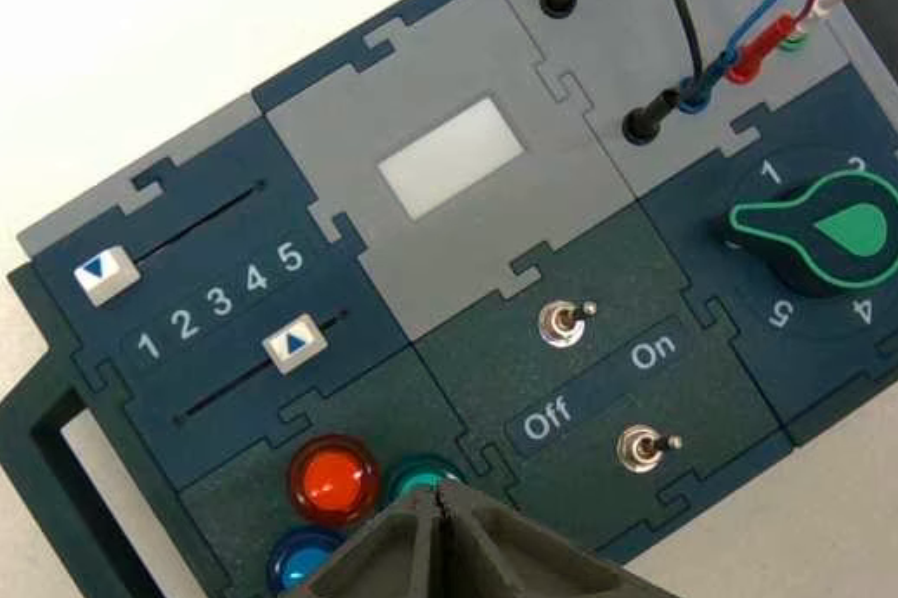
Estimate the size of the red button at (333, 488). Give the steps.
Real size ~ 3.2 cm
Edges: (333, 435), (333, 526)
Size in pixels = 526 - 435 = 91 px
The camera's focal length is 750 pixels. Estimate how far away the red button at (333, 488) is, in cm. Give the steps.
Distance = focal length * real size / size in pixels = 750 * 3.2 / 91 = 26.4 cm
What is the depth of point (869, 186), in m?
0.259
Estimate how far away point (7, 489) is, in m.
0.346
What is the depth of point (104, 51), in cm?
35.5
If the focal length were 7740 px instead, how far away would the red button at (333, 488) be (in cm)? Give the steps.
Distance = focal length * real size / size in pixels = 7740 * 3.2 / 91 = 272.2 cm
